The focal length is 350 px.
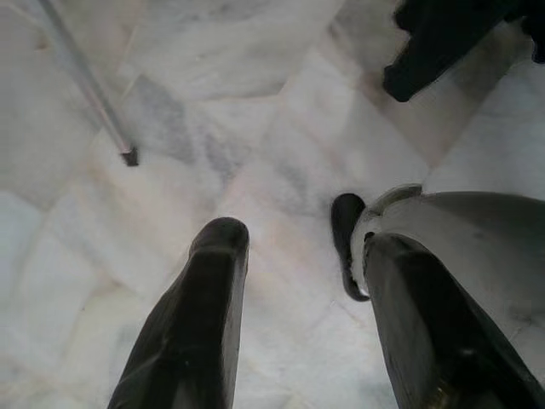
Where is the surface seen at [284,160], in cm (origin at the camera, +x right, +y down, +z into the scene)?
(1.7, -8.7, 63.9)

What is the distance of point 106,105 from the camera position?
56.3 centimetres

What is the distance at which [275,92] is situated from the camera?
0.636m

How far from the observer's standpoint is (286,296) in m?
0.648

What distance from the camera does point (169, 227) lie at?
0.657 meters

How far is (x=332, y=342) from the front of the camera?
64.6 cm

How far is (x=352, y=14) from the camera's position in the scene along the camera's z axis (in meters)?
0.623

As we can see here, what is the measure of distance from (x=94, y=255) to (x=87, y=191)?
126mm

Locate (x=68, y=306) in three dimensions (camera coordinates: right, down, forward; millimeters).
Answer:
(-413, 196, 683)

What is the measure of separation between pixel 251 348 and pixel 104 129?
505 mm

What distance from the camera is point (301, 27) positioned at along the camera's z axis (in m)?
0.630

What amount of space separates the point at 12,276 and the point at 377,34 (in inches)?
33.49

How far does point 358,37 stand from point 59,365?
0.865 meters

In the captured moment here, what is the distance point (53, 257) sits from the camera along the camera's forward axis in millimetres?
679

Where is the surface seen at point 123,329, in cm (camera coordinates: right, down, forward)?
(-29.9, 23.9, 67.6)

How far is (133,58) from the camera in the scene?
65.0 cm

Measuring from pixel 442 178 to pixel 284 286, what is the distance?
0.350m

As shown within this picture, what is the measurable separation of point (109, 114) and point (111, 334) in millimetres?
423
